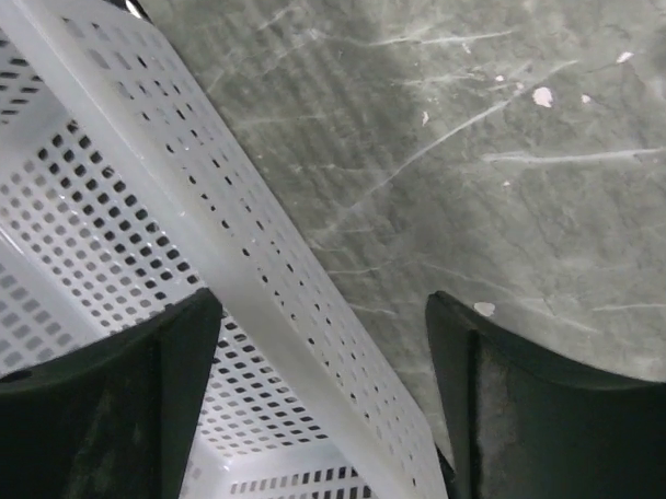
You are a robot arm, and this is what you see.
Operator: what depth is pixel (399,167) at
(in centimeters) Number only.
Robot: 19.8
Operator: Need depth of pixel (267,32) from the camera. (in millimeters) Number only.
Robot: 185
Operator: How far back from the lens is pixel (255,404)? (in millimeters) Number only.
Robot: 303
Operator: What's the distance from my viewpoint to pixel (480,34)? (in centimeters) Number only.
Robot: 16.2
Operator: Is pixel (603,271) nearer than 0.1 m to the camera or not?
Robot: no
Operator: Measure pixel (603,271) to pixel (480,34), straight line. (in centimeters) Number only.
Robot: 12.0
